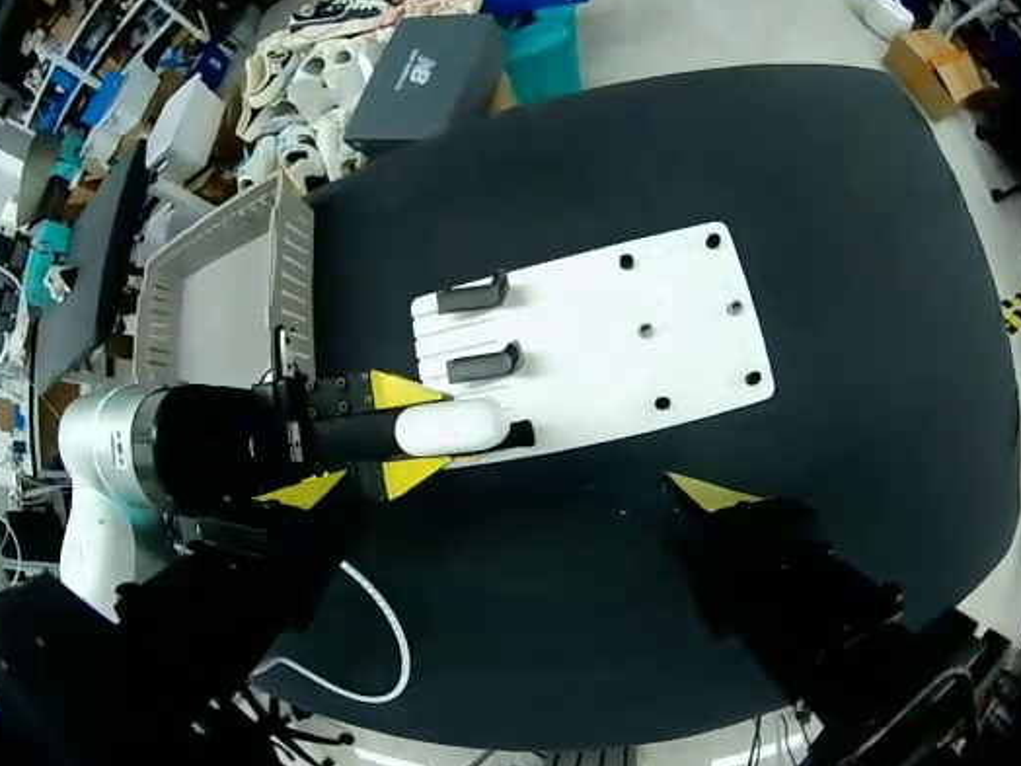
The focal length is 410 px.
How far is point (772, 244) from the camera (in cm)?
31.2
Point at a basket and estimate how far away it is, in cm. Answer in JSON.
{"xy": [238, 285], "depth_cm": 47.6}
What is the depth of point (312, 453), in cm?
19.6
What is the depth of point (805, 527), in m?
0.07
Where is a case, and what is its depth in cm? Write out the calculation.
Location: (456, 429)
Edge pixels: (449, 402), (454, 455)
Apparent size = sqrt((454 - 449)**2 + (455 - 402)**2) = 53 px
Actual size ~ 2.3 cm
Distance from the camera = focal length * actual size / apparent size = 410 * 2.3 / 53 = 17.8 cm
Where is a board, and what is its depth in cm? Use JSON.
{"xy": [606, 338], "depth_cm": 33.0}
